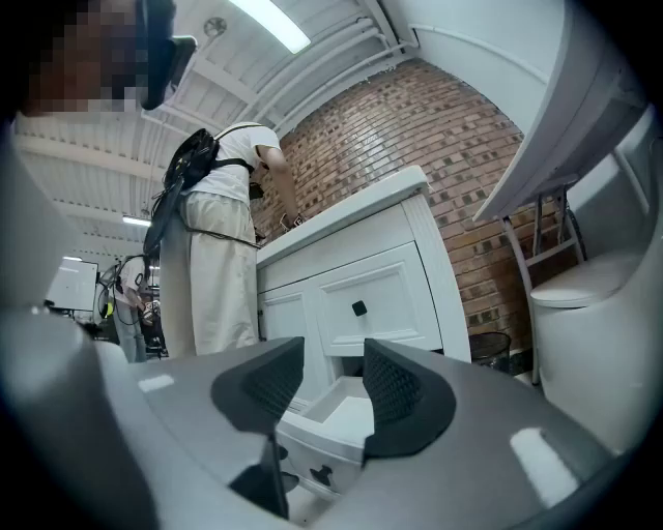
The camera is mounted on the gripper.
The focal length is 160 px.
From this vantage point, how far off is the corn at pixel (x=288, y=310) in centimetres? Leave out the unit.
Corn not visible.
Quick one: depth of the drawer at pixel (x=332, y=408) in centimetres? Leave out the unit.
33.2
